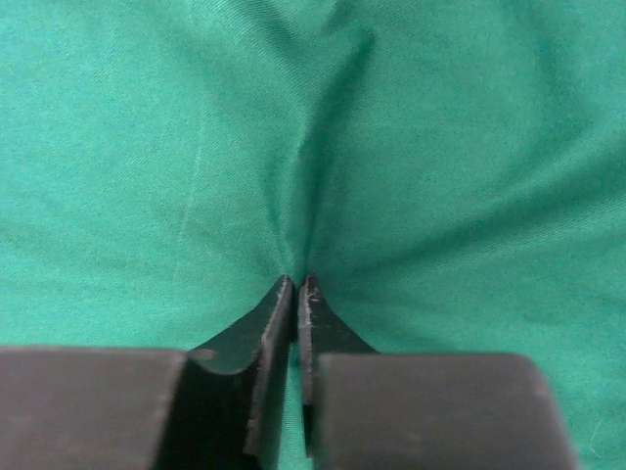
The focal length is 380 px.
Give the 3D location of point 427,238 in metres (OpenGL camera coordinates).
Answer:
(0.040, 0.001, -0.133)

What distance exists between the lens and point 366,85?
118 mm

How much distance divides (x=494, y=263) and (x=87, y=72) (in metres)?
0.152

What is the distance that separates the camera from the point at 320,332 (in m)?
0.088

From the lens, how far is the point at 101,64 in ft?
0.399

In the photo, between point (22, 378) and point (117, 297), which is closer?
point (22, 378)

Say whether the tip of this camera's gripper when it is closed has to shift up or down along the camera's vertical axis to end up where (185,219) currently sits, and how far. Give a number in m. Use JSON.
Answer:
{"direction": "up", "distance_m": 0.024}

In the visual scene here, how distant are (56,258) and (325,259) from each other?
106 mm

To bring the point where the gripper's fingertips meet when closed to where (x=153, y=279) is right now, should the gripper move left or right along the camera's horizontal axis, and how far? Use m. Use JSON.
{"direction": "left", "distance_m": 0.056}

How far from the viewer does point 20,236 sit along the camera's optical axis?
14.7 cm

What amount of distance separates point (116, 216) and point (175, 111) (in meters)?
0.046

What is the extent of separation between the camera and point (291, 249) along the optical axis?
13.7 cm

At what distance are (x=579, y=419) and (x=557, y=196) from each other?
0.315 feet

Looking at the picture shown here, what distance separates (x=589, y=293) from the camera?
0.136m

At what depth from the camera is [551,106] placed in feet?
0.380

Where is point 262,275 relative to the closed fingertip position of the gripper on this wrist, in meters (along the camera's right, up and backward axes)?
(-0.013, 0.004, 0.005)

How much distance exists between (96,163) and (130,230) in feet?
0.086

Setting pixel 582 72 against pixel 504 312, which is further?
pixel 504 312

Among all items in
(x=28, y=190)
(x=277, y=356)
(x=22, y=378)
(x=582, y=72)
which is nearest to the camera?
(x=22, y=378)

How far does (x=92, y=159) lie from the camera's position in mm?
133

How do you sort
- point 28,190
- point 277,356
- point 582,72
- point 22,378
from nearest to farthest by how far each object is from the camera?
point 22,378
point 277,356
point 582,72
point 28,190

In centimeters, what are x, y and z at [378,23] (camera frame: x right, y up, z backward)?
(1.9, 6.4, -11.1)

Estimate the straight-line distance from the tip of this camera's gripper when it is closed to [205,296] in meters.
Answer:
0.036

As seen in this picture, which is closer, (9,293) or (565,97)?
(565,97)

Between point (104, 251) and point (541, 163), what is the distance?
15.8 centimetres

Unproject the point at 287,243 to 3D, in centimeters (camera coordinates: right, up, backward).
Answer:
(-0.9, -0.1, -13.7)

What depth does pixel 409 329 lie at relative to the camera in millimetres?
148
